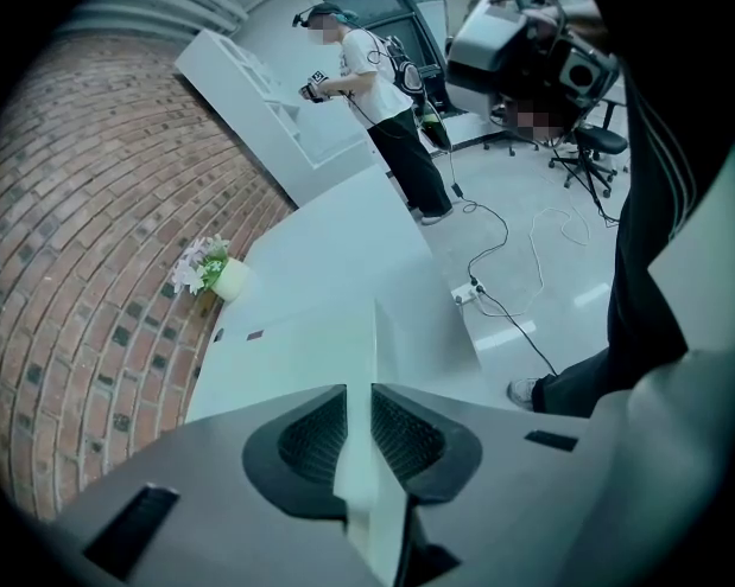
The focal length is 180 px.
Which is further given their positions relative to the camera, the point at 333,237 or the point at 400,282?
the point at 333,237

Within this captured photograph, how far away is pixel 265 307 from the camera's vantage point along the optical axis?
0.34 meters

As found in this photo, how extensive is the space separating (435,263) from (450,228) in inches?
47.18

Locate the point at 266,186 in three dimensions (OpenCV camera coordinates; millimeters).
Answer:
(-636, -687, 952)

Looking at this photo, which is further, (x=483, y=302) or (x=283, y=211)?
(x=283, y=211)

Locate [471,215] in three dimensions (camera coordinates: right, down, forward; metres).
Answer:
(0.790, -0.593, 1.193)

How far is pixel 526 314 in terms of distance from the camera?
716 millimetres

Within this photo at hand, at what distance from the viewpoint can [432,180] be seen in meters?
1.10

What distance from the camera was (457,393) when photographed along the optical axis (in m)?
0.14

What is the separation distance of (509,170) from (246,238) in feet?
7.40

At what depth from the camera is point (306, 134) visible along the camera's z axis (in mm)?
892

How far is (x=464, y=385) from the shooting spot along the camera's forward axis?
0.14 metres

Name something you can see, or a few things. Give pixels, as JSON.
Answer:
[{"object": "folder", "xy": [330, 348]}]

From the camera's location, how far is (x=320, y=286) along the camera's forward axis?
0.978ft

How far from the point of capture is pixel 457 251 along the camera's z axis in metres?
1.08

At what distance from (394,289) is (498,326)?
0.82 metres

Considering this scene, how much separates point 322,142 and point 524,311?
1.53 m

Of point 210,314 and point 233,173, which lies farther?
point 233,173
